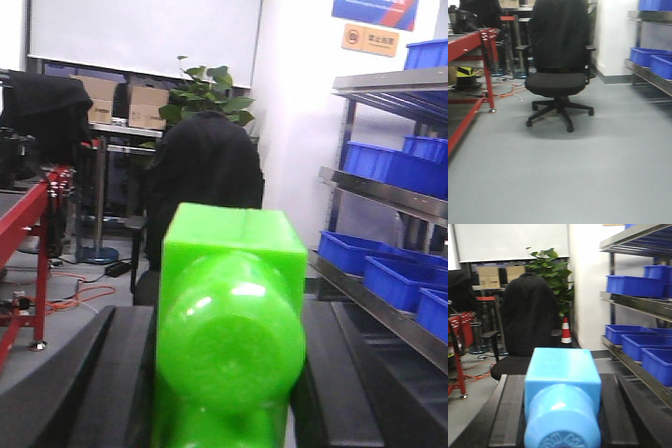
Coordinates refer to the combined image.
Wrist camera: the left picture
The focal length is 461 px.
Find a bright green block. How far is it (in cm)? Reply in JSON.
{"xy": [229, 281], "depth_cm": 8.5}
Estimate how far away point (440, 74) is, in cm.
187.9
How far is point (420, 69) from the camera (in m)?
1.999
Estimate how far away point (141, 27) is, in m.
3.338
